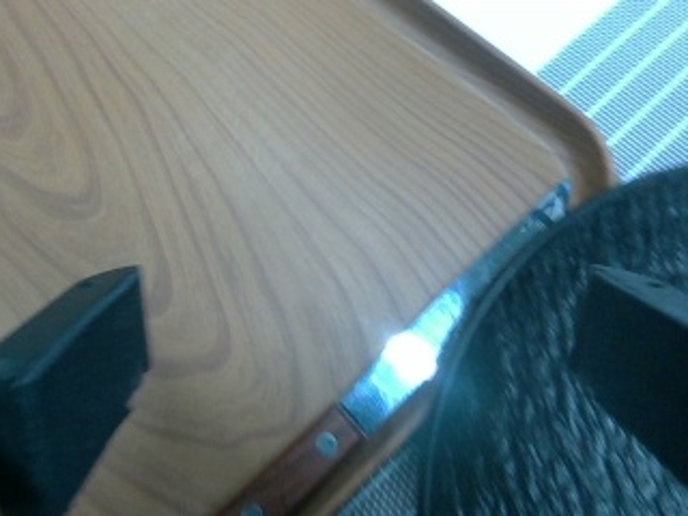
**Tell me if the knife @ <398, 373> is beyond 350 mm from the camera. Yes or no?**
no

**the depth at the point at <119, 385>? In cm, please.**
approximately 7.7 cm

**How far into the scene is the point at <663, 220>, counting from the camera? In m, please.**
approximately 0.141 m

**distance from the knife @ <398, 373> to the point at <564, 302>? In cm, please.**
approximately 5.2 cm

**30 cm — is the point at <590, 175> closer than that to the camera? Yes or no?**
yes

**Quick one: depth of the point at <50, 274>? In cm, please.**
approximately 15.2 cm

